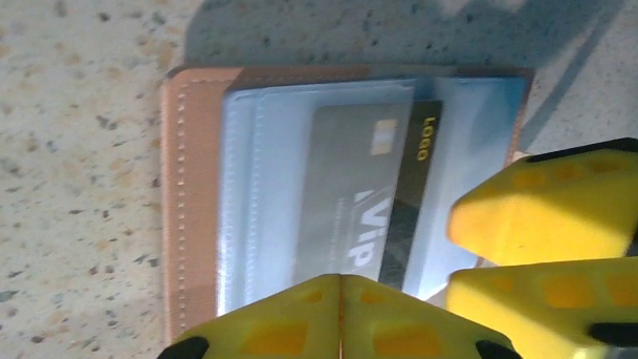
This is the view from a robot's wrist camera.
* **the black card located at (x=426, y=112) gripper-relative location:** 28 mm to the right, 22 mm up and 57 mm forward
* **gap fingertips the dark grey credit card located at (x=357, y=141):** 44 mm
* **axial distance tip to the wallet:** 28 mm
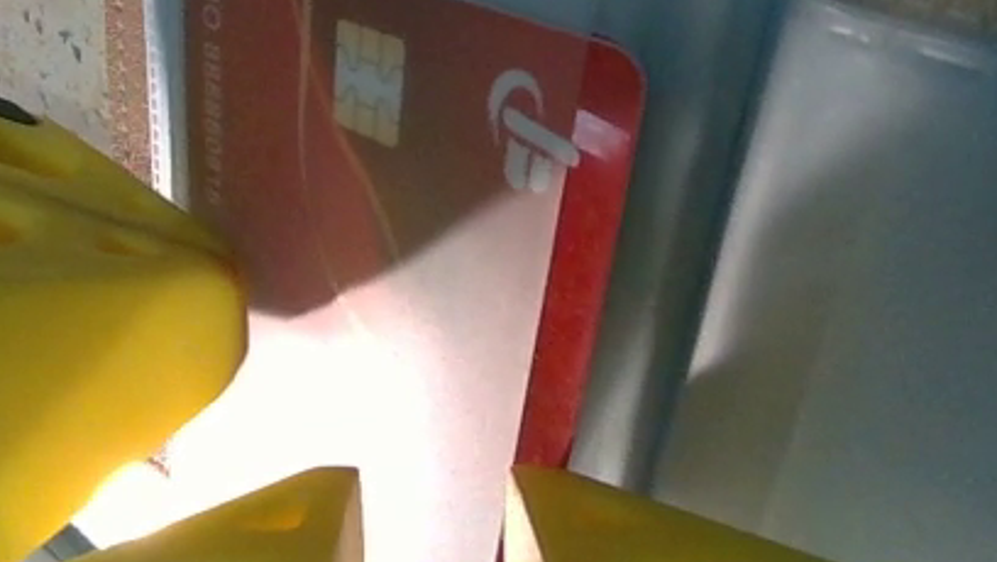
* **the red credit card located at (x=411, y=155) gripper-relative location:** 2 mm to the left, 29 mm up and 20 mm forward
